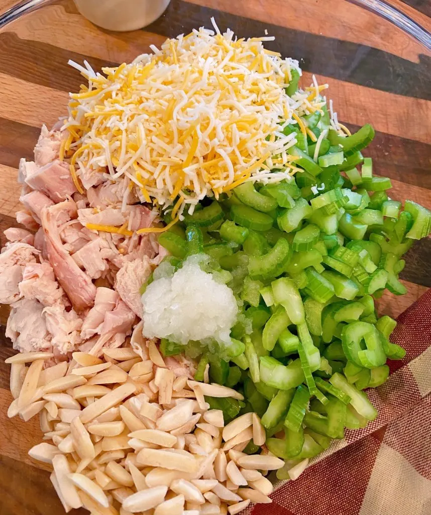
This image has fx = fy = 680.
> For a two-finger grasp, how wide is the slivered almond at (168, 459), in millimetres?
About 6 millimetres across.
> How long does the shredded white cheese at (187, 118) measure from end to end, in millimetres?
I'd guess 101 millimetres.
> how far is it the chopped cooked chicken at (65, 261) to the slivered almond at (168, 459)
Measure in millimetres.
It comes to 87 millimetres.
